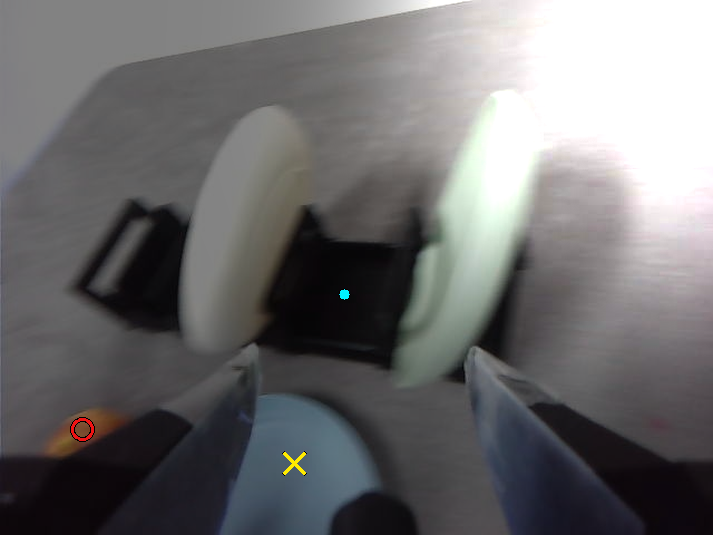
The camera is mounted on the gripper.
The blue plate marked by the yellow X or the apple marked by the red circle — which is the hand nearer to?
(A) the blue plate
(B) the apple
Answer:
A
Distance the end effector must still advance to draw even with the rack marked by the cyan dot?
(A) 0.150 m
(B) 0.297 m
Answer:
B
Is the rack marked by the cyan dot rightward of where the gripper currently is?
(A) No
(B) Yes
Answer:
A
